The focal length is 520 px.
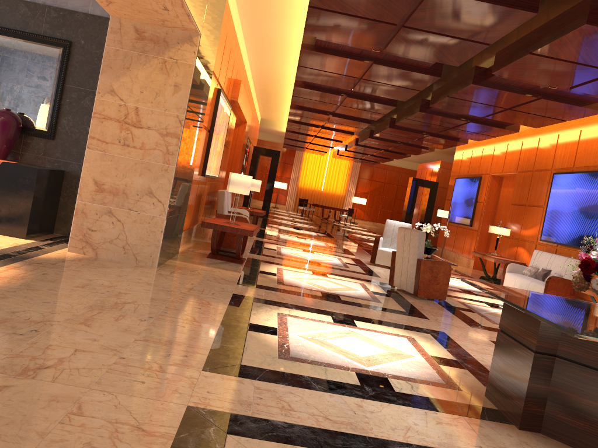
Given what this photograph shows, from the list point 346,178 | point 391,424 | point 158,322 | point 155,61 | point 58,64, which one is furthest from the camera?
point 346,178

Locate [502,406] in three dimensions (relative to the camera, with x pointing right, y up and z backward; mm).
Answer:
(1347, -1349, -3425)

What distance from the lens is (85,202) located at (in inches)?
233

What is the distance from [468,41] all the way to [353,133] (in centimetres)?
1043

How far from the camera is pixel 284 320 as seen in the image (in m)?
4.73

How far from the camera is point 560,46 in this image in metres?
5.64

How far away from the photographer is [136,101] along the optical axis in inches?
233

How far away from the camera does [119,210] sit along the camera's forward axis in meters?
5.94

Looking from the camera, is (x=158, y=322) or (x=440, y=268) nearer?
(x=158, y=322)

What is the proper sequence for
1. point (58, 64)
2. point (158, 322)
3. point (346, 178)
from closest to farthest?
1. point (158, 322)
2. point (58, 64)
3. point (346, 178)

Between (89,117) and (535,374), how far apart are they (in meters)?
6.08

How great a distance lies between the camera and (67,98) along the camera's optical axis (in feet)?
22.6

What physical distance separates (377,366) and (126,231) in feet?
11.2

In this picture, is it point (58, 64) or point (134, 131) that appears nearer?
point (134, 131)

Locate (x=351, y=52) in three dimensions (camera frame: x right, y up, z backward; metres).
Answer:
(0.79, 2.26, -7.72)

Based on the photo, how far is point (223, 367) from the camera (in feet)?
10.7

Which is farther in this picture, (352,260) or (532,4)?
(352,260)

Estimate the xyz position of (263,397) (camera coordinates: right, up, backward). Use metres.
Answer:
(-0.20, -1.10, -2.92)

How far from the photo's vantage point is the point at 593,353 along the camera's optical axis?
3048 mm

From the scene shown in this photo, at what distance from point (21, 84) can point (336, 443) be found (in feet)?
21.0

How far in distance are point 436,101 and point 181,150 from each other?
5.42 m

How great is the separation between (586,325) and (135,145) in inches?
189

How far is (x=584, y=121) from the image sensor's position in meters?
10.2
